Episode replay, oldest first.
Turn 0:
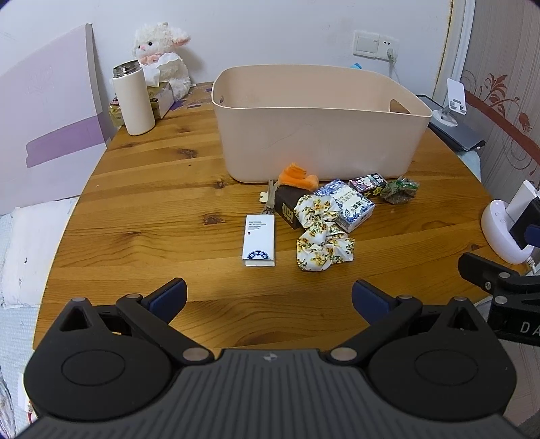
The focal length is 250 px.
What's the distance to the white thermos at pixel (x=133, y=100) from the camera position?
Maybe 39.5 centimeters.
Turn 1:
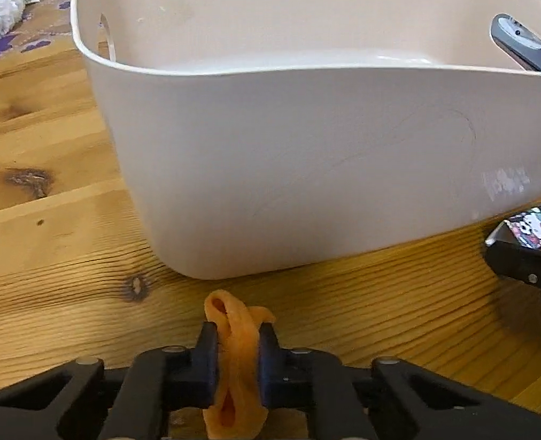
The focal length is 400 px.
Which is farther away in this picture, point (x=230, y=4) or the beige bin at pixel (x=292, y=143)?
That's point (x=230, y=4).
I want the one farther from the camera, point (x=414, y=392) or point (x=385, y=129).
Point (x=385, y=129) is further.
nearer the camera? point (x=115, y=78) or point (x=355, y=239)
Point (x=115, y=78).
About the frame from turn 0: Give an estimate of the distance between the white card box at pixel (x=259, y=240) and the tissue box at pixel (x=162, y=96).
approx 43.8 centimeters
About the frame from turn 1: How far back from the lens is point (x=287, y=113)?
Roughly 10.0 centimeters.
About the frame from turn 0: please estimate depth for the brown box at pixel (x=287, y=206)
I'd estimate 27.7 centimeters.
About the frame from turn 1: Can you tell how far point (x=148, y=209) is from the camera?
I'd estimate 13.8 centimeters.
